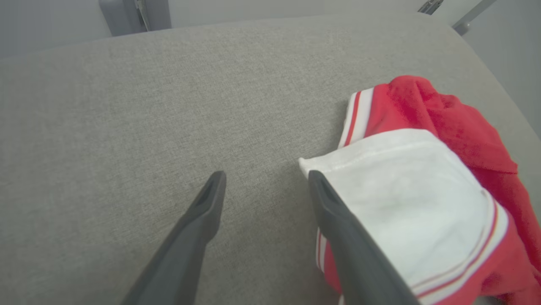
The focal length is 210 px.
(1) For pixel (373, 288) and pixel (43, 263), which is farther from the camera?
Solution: pixel (43, 263)
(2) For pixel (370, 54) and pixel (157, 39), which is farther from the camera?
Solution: pixel (370, 54)
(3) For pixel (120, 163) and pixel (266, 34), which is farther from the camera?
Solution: pixel (266, 34)
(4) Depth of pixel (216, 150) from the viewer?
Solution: 14.5 cm
